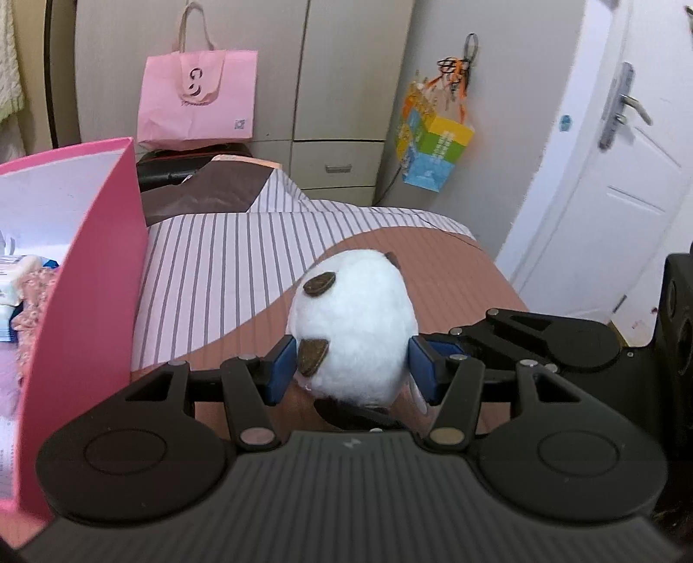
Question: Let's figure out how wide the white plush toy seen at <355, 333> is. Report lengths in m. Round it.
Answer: 0.06m

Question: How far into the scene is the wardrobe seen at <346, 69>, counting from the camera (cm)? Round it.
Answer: 90cm

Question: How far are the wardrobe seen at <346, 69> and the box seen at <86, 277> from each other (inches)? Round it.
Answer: 40in

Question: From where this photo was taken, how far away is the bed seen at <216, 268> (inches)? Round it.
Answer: 11in

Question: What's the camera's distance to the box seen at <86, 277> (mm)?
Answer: 130mm

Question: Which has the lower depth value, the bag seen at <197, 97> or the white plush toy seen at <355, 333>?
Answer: the white plush toy

